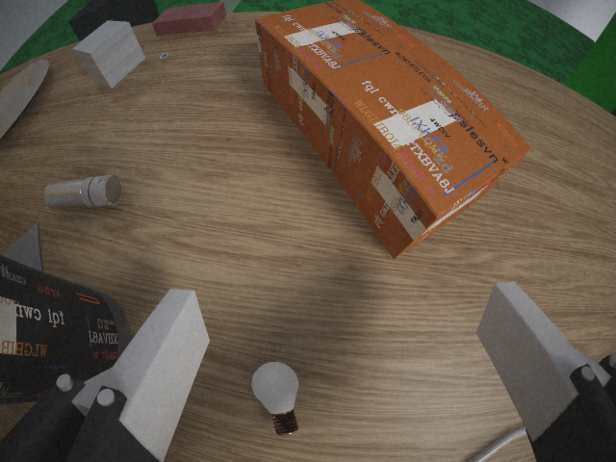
Prompt: depth check: the plate at <19, 94> vs the spot at <60, 199>, which is farther
Response: The plate at <19, 94>

Prompt: What's the 3D distance the battery at <84, 192> to the bulb at <277, 395>?
Response: 18 cm

Prompt: Could you work out the distance between the cube at <110, 52> and the plate at <19, 94>?
Response: 24 cm

Prompt: the depth at the block at <190, 18>?
Response: 23 cm

Prompt: Need the farther of the spot at <300, 52> and the cube at <110, 52> from the camera.
Response: The cube at <110, 52>

Prompt: Check whether the box at <386, 116> lies at a greater depth than the spot at <30, 141>. Write 1 for yes and 0 for no.
Response: 0

Prompt: Please report the distance between the lens and the battery at <84, 192>.
Response: 15 cm

